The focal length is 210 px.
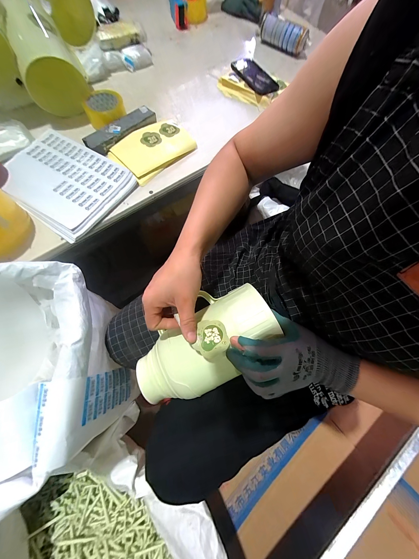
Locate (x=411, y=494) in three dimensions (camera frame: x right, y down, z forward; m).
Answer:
(0.577, 0.615, 0.588)

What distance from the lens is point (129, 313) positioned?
0.420 meters

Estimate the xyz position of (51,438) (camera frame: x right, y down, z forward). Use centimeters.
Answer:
(-22.0, 22.1, 28.6)

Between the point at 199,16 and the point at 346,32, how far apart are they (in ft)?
3.009

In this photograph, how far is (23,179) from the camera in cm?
48.3

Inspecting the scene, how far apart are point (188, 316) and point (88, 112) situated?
62.1cm

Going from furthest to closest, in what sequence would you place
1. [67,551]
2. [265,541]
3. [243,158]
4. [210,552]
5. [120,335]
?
1. [265,541]
2. [67,551]
3. [210,552]
4. [120,335]
5. [243,158]

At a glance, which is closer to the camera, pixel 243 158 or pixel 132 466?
pixel 243 158

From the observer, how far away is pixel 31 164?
506 millimetres

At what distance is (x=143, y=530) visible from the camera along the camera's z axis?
597mm

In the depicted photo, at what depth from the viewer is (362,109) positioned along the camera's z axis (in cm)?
17.2

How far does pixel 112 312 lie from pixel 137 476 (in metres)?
0.400

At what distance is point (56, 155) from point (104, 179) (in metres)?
0.151

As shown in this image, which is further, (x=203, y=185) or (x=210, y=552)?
(x=210, y=552)

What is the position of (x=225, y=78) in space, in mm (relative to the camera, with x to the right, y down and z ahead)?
(50, -634, 651)

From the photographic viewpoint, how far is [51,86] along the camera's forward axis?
540mm

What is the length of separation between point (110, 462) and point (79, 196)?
64.4 cm

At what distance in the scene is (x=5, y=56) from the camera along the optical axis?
0.577m

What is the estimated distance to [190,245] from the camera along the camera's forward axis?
11.48 inches

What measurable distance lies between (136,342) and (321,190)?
38.5 centimetres

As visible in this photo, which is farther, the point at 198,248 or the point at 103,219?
the point at 103,219

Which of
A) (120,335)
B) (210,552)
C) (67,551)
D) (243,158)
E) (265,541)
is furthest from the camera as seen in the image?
(265,541)

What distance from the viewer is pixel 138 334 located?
400 mm
